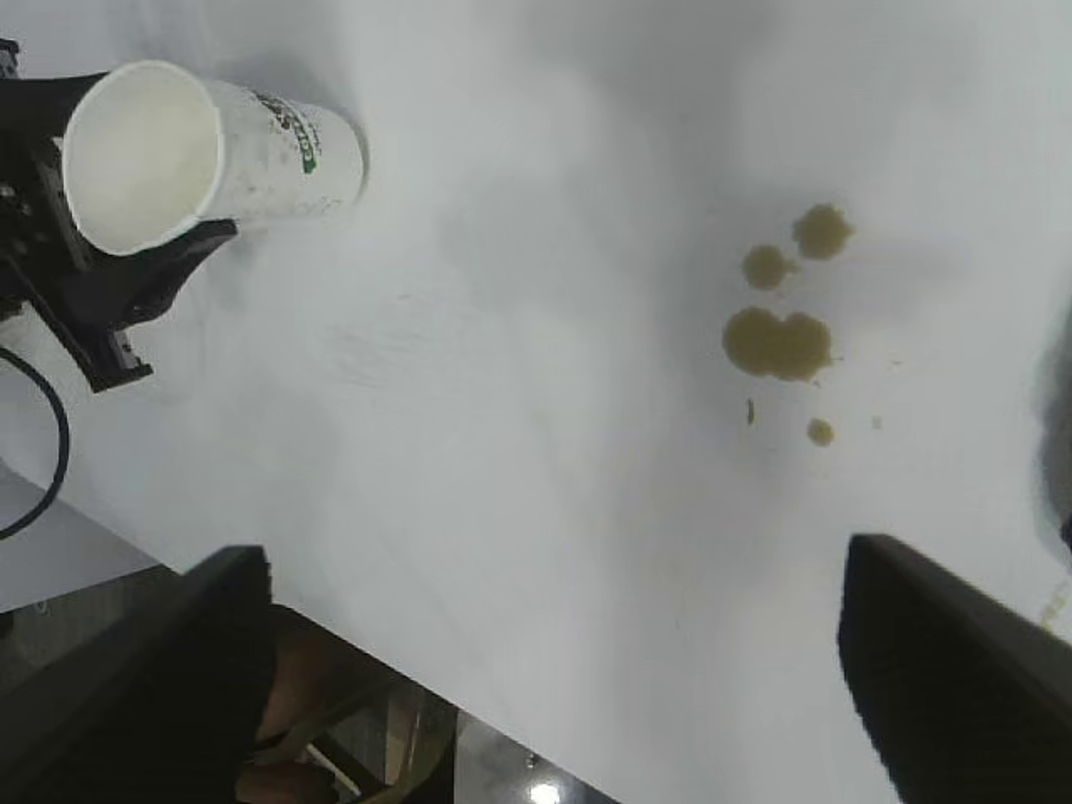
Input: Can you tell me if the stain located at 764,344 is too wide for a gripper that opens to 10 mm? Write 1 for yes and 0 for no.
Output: 1
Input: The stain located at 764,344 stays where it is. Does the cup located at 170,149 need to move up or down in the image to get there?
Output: down
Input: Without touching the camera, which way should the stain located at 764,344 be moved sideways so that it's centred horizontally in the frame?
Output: left
